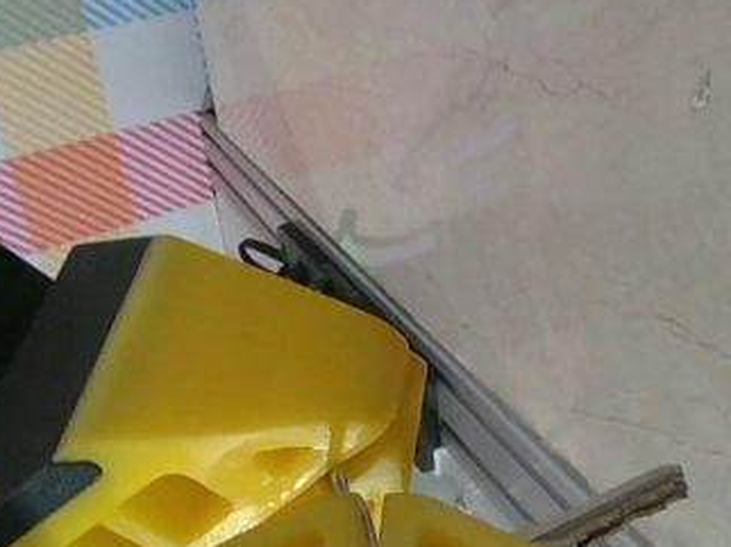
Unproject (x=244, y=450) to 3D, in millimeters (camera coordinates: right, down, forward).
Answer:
(-14, 20, 105)

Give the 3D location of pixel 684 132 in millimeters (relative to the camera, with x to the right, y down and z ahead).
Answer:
(82, -36, 228)

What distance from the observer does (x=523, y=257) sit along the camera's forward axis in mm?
327

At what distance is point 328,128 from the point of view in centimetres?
47.5

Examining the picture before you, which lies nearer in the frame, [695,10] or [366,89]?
[695,10]

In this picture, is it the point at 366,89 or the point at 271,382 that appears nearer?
the point at 271,382

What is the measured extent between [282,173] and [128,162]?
9.07 inches

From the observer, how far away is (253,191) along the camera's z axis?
67.4 cm

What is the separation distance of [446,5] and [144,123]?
481mm

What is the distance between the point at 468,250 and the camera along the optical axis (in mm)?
367

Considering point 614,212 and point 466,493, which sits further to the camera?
point 466,493

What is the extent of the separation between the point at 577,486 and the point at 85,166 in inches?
21.05

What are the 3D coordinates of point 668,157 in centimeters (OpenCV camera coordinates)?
(8.1, -3.1, 23.7)

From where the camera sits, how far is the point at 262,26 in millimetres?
526

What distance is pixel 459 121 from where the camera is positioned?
338mm

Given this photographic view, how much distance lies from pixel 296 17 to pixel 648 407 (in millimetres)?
284

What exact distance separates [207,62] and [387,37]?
13.63 inches

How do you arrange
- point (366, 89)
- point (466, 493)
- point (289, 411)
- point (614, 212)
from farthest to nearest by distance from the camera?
point (466, 493)
point (366, 89)
point (614, 212)
point (289, 411)

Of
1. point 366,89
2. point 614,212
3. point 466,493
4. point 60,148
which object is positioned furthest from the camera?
point 60,148

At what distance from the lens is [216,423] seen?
10.4 centimetres

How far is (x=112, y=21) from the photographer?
2.292 feet

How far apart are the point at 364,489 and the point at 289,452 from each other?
1.0 cm

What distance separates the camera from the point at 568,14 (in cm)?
25.6
